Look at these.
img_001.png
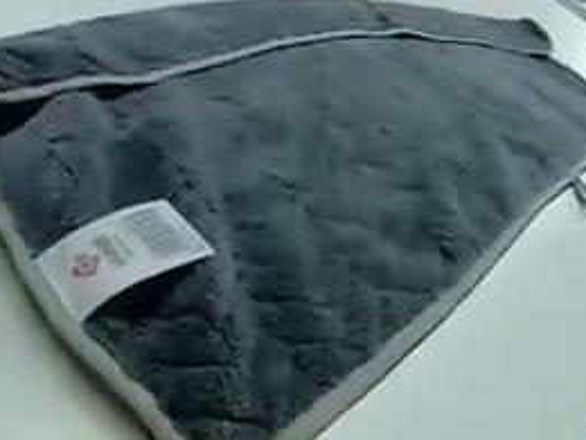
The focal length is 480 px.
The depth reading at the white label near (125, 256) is 6 inches.
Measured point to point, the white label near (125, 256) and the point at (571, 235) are 11 inches apart.
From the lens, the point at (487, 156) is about 12 inches away.
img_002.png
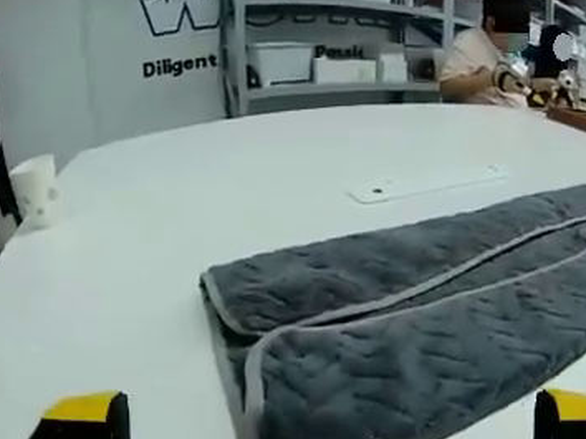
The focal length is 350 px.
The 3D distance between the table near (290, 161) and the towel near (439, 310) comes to 14 inches.
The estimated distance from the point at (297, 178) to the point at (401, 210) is 6 inches.
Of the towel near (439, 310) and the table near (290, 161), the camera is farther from the table.
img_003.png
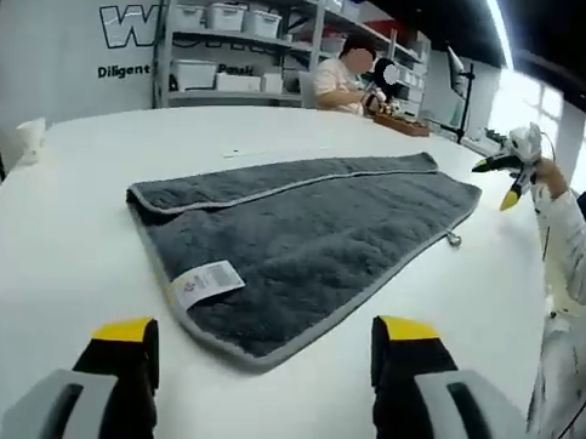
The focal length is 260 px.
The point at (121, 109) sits 76 inches from the camera.
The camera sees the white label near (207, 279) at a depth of 7 inches.
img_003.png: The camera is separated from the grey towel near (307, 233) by 11 inches.
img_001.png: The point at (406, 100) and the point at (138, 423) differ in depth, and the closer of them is the point at (138, 423).
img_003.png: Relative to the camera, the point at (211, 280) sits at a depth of 7 inches.
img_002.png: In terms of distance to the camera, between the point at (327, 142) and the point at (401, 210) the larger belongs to the point at (327, 142).
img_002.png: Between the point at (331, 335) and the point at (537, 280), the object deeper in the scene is the point at (537, 280).
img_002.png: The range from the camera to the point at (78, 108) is 78 inches.
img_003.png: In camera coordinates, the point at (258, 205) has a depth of 12 inches.
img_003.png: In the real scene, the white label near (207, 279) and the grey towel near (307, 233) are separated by 5 inches, point to point.
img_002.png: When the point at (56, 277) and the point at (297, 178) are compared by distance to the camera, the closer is the point at (56, 277).
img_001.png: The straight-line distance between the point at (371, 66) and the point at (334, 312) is 9 inches.
